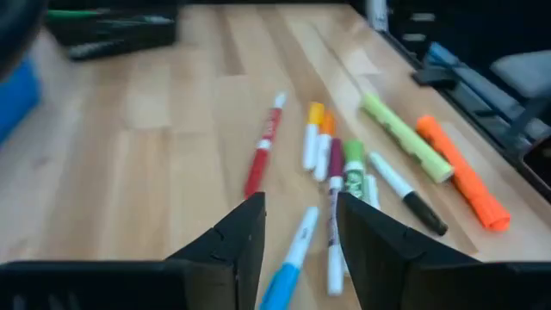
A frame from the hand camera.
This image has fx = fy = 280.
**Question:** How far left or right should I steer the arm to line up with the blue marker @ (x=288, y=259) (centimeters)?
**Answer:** left: 0.3

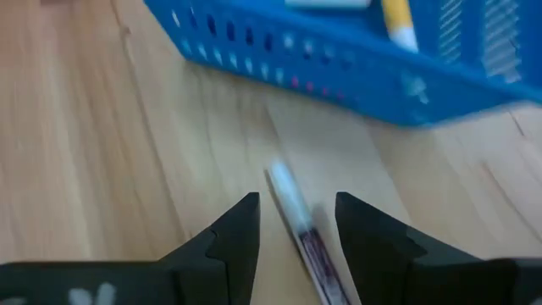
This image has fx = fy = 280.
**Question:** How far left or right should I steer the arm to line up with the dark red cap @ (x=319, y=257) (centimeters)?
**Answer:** right: 0.9

